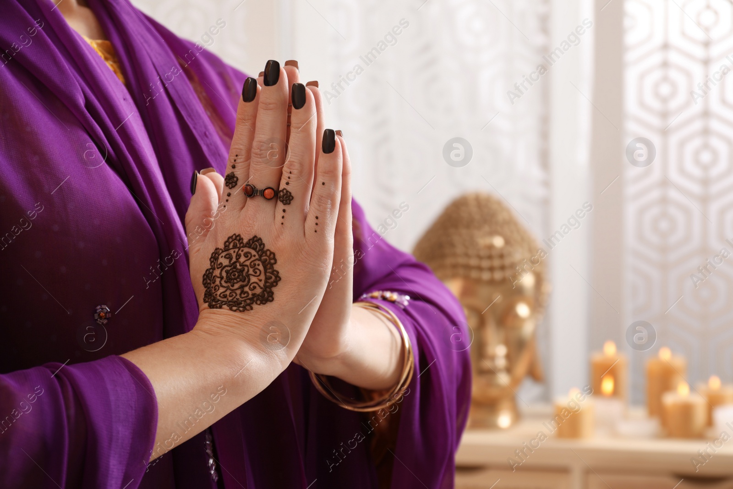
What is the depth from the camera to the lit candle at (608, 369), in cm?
219.2
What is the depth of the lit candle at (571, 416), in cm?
210.5
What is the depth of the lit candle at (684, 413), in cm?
209.5
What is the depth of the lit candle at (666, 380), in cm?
218.2
